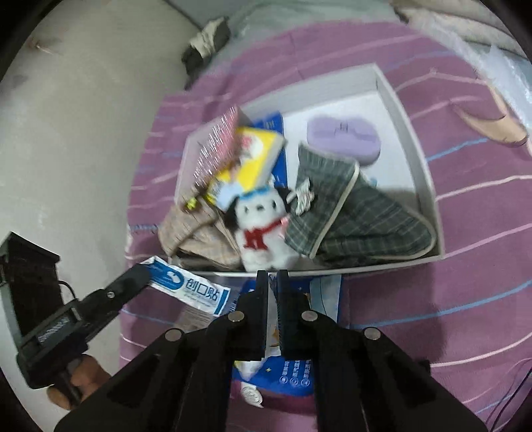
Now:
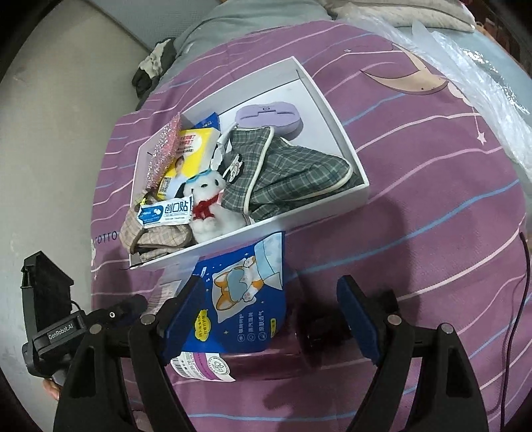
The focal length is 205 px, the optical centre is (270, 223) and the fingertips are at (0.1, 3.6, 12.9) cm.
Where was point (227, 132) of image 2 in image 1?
[295, 143]
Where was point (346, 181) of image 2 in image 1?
[426, 252]
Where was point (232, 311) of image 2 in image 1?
[279, 350]
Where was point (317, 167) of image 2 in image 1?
[401, 235]
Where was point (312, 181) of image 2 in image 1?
[392, 247]
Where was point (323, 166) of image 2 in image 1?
[407, 235]
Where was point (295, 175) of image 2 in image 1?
[375, 236]
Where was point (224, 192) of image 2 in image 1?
[289, 225]
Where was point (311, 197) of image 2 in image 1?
[384, 259]
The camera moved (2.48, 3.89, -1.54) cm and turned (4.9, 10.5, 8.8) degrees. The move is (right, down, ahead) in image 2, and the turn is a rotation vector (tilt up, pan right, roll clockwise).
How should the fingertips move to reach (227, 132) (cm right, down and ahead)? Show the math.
Match in image 1: (295, 143)
Lens distortion: too large to triangulate
Depth by eye: about 17.3 cm
Right of the camera: about -3.9 cm
Down from the camera: about -8.4 cm
From the fingertips = (right, down, depth) - fingertips = (-3.9, -8.4, 17.3) - (0.1, 3.6, 12.9) = (-4.0, -12.0, 4.4) cm
Would closing now pinch that exact spot? no
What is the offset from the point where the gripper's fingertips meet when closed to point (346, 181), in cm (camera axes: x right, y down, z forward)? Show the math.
Match in image 1: (426, 252)
Lens distortion: noticeable, but triangulation still works here
Without the rotation = (426, 252) rotated by (-4.9, -10.5, -8.8) degrees = (378, 247)
Shift in y = 247 - 181 = 66 px
Pixels from centre = 247 - 223 = 24 px
Depth = (focal length * move down - pixels from centre * move ahead) / shift = (205 * 3.89 - 24 * (-1.54)) / 66 = (797.45 - (-36.96)) / 66 = 834.41 / 66 = 12.6 cm
Right of the camera: about 5.0 cm
Down from the camera: about -2.7 cm
From the fingertips = (right, down, depth) - fingertips = (5.0, -2.7, 12.6) - (0.1, 3.6, 12.9) = (4.9, -6.3, -0.3) cm
Would closing now pinch that exact spot? no
